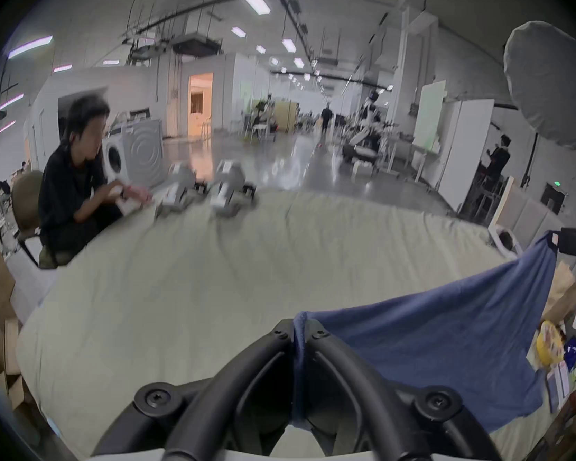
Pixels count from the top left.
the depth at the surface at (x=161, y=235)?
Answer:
approx. 22.3 in
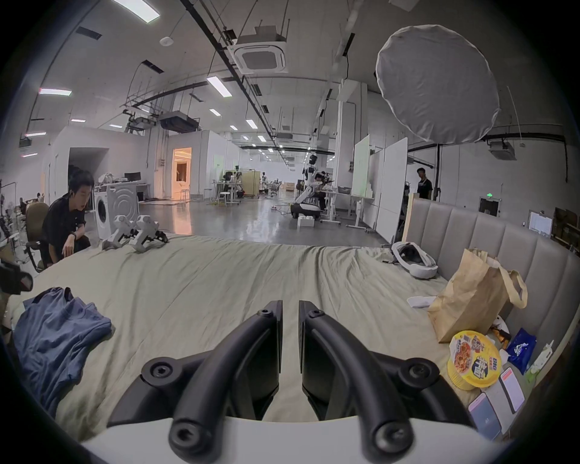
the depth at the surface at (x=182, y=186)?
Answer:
approx. 243.4 in
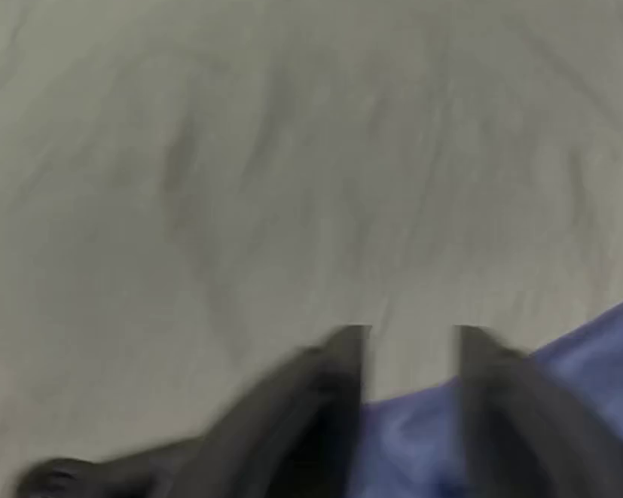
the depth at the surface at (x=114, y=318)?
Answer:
approx. 8.5 in
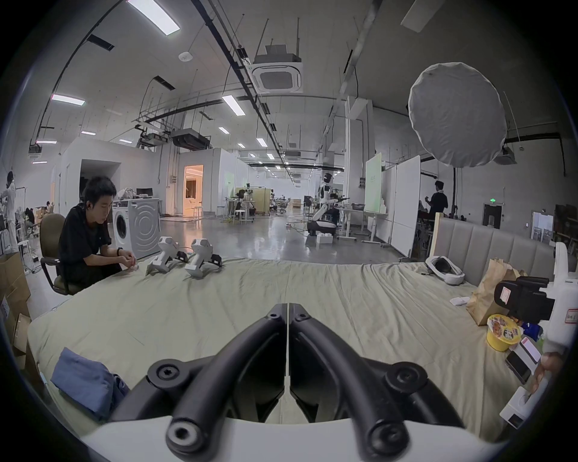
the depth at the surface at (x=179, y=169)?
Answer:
approx. 240.6 in
